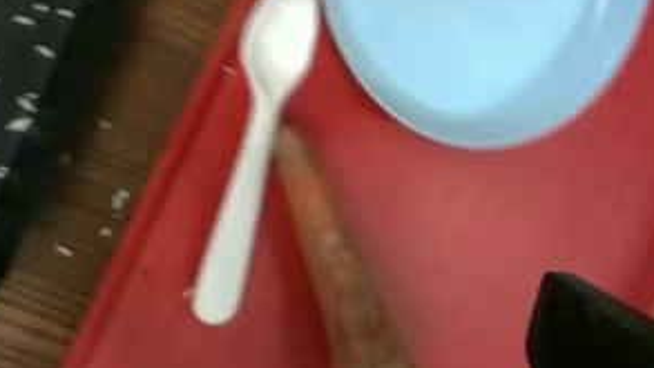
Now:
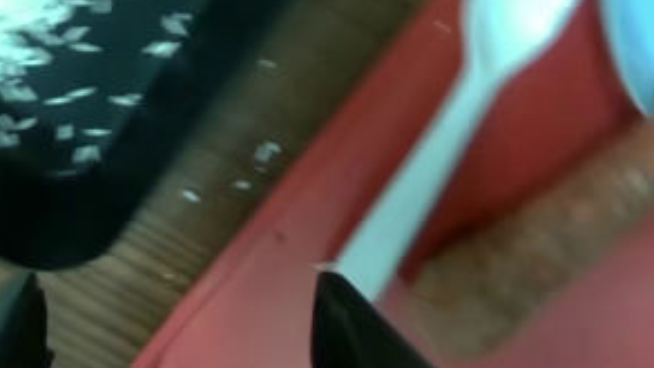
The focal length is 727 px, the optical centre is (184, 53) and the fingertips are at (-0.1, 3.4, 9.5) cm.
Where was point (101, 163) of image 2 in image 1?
out of view
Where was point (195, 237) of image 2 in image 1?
[74, 289]
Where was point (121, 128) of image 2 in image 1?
out of view
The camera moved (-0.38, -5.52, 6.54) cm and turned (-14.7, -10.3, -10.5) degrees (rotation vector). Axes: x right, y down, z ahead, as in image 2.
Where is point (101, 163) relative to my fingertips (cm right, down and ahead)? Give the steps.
In image 1: out of view, so can't triangulate
Depth: about 25.3 cm
Right of the camera = (x - centre x) * depth / focal length = (101 - 184) * 25.3 / 727 = -2.9 cm
Down from the camera = (y - centre y) * depth / focal length = (163 - 53) * 25.3 / 727 = 3.8 cm
Offset = (right, down, depth) - fingertips = (-2.9, 3.8, 25.3) - (-0.1, 3.4, 9.5) = (-2.8, 0.4, 15.8) cm
Would closing now pinch that exact spot? no
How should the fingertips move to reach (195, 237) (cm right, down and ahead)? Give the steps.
In image 1: (74, 289)
Lens distortion: small
Corrected for the turn = (74, 289) rotated by (14.7, 10.3, 10.5) degrees = (185, 83)
Disparity in y = 83 - 237 = -154 px
Pixels from centre = 83 - 53 = 30 px
Depth = (focal length * move down - pixels from centre * move ahead) / disparity = (727 * (-5.52) - 30 * 6.54) / (-154) = (-4013.04 - 196.2) / (-154) = -4209.24 / (-154) = 27.3 cm
Right of the camera = (x - centre x) * depth / focal length = (195 - 184) * 27.3 / 727 = 0.4 cm
Down from the camera = (y - centre y) * depth / focal length = (237 - 53) * 27.3 / 727 = 6.9 cm
Offset = (right, down, depth) - fingertips = (0.4, 6.9, 27.3) - (-0.1, 3.4, 9.5) = (0.5, 3.5, 17.8) cm
Would closing now pinch that exact spot? no
